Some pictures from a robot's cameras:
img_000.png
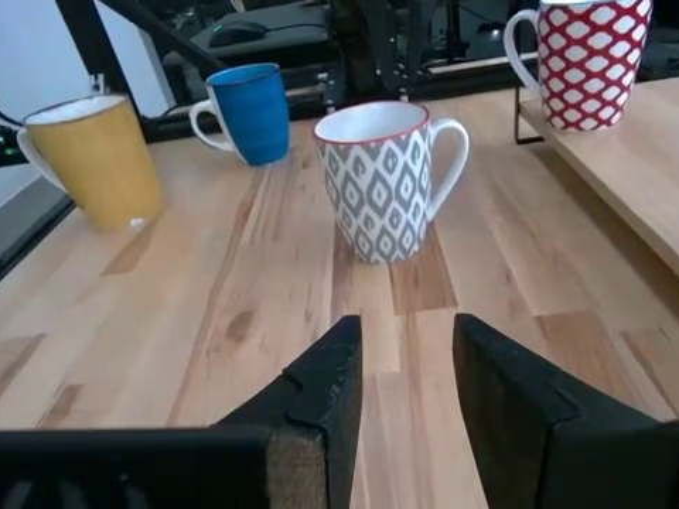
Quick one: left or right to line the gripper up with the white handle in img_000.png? right
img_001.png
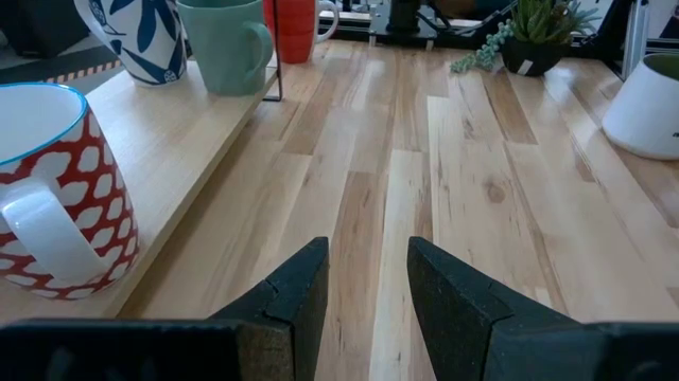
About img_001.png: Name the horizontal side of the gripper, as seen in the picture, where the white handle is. left
